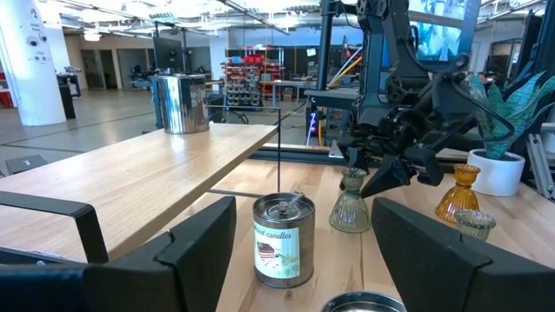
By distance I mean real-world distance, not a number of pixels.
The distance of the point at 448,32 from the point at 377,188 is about 0.94 m.
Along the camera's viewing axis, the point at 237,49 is 3.95 m out.
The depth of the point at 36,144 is 2.93 m.
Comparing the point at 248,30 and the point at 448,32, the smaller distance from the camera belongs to the point at 448,32.
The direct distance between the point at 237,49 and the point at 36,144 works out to 2.59 m.
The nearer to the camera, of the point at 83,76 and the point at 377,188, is the point at 377,188.
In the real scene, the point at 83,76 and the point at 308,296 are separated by 5.25 m, point to point.
